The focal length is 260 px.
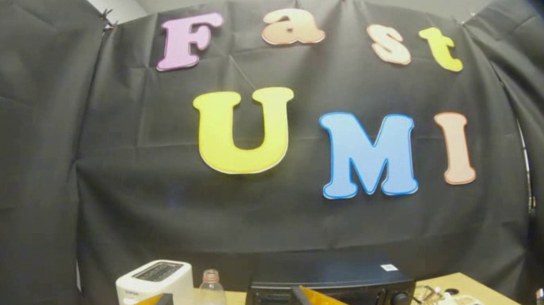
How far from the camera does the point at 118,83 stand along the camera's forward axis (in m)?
0.904

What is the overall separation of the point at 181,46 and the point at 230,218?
82.0 cm

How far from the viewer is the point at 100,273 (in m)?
0.735

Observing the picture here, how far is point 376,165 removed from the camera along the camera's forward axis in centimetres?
83.3

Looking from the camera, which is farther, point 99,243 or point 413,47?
point 413,47

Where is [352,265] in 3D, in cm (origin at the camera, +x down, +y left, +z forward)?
(29.9, -20.9, 53.6)

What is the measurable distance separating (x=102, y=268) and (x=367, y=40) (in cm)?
154.7

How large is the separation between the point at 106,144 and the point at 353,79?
39.38 inches

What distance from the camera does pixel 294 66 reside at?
0.915m

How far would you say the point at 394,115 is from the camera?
874 mm

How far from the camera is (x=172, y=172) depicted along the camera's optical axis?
821 mm

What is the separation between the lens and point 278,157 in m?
0.823

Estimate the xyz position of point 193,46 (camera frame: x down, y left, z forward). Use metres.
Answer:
(-0.523, 0.303, 0.952)

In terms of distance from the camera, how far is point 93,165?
2.691 feet

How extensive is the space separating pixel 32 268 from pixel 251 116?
984 mm

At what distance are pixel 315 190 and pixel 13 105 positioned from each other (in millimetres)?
1101

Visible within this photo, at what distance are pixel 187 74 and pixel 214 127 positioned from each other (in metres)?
0.287

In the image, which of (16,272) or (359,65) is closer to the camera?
(16,272)

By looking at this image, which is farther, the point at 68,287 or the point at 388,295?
the point at 68,287

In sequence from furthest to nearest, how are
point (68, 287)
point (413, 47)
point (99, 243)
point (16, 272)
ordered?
1. point (413, 47)
2. point (99, 243)
3. point (68, 287)
4. point (16, 272)

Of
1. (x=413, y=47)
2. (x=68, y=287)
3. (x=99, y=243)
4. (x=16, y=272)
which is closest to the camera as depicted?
(x=16, y=272)

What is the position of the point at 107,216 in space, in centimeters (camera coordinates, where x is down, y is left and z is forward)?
(26.5, 61.9, 78.3)

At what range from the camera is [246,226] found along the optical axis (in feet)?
2.589
